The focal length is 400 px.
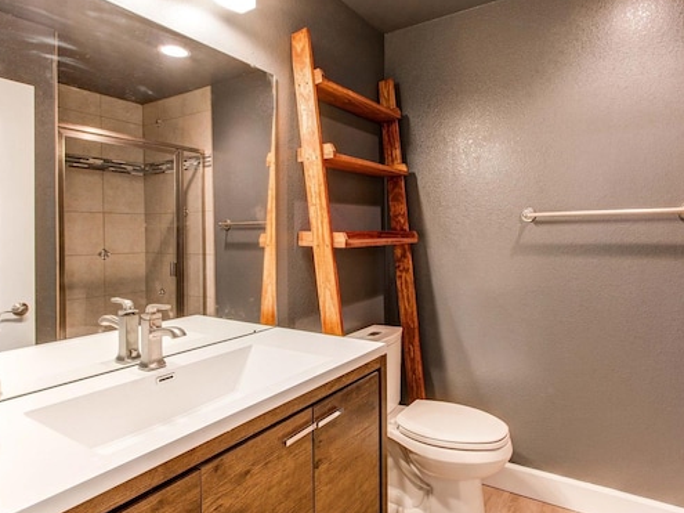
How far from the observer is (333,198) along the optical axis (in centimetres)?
190

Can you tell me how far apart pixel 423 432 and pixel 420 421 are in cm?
8

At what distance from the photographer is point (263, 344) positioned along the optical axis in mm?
1384

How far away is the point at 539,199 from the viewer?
1765mm

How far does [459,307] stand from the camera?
201 centimetres

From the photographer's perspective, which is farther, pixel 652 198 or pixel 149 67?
pixel 652 198

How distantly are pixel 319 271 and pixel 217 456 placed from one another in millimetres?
910

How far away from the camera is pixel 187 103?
51.7 inches

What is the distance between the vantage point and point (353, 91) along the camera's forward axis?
6.16 ft

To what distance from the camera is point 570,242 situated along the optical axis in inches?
66.9

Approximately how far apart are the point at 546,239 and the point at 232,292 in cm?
137

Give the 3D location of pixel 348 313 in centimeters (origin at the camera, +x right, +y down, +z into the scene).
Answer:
(4, 28, 199)

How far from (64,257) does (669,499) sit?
2.29 meters

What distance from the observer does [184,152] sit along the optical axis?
132 centimetres

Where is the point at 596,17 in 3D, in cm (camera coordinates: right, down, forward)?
(110, -103, 160)

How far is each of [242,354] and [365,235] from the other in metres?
0.76

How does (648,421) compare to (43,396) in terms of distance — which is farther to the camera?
(648,421)

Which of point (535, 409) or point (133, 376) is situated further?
point (535, 409)

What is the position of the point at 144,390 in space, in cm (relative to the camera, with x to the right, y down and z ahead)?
(-49, 34, 107)

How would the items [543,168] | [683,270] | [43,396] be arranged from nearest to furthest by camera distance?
[43,396], [683,270], [543,168]

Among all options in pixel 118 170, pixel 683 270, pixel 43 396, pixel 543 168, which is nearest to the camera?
pixel 43 396

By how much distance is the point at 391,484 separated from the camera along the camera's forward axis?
1786mm

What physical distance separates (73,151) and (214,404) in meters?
0.77
